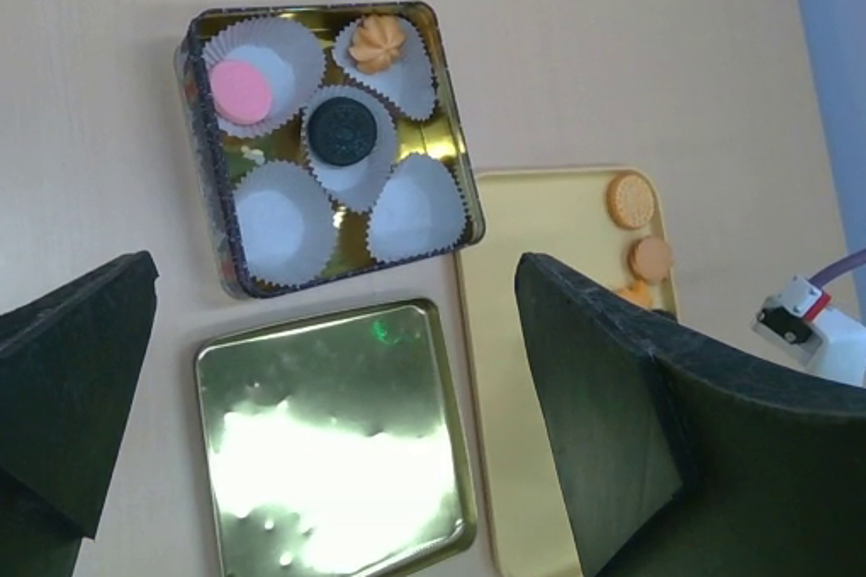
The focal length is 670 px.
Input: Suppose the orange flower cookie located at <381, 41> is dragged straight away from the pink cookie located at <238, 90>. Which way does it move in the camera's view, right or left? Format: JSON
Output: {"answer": "right"}
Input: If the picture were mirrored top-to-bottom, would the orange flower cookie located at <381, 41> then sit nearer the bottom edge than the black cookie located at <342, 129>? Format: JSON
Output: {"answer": "yes"}
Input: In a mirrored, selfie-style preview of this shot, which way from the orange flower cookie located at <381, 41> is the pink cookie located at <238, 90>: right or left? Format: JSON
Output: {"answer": "right"}
